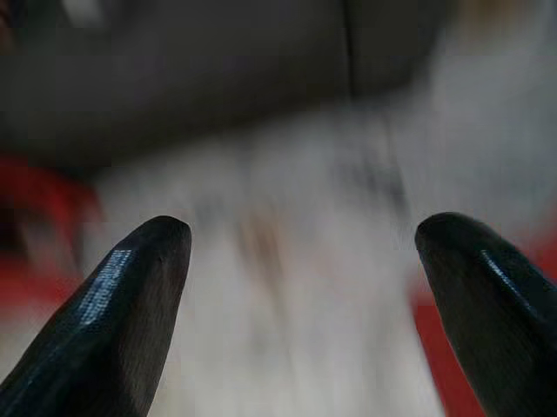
How far apart are the surface at (285,241) and the surface at (182,133) in real space, point to point? Reply in plain English.
Roughly 14.7 inches.
Verify: the surface at (182,133) has smaller depth from the camera than the surface at (177,300).
no
what is distance of the surface at (540,21) to the camera
Reply in plain English.
Maybe 33.2 inches.
